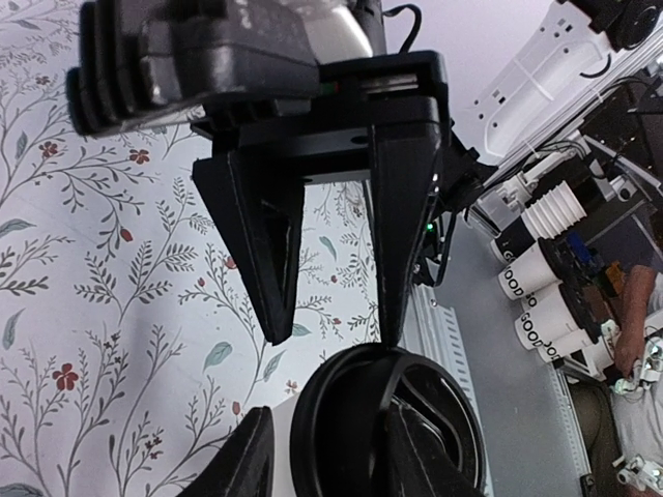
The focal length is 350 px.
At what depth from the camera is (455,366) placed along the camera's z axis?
1.184ft

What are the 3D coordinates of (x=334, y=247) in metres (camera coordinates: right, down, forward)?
(0.005, 0.005, 0.346)

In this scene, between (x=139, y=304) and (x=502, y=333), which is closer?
(x=139, y=304)

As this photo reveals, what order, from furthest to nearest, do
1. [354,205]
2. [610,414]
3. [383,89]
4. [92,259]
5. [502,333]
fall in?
[610,414] > [502,333] > [354,205] > [92,259] > [383,89]

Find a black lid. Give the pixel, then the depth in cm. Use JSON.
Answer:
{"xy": [332, 414], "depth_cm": 9.6}

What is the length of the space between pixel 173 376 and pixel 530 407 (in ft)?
1.622

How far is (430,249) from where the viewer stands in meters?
0.478

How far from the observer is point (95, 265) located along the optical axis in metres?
0.182

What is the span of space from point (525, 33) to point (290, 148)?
601 mm

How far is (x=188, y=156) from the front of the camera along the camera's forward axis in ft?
0.944

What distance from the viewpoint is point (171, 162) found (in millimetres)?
271

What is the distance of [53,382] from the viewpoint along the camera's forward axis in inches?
5.13

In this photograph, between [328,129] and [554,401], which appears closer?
[328,129]

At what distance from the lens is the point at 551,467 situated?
0.378 m

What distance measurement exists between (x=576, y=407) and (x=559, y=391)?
0.626 feet

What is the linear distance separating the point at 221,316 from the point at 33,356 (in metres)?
0.123

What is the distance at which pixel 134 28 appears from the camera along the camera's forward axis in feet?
0.133

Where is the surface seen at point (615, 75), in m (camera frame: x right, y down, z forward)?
(0.549, -0.322, 0.467)
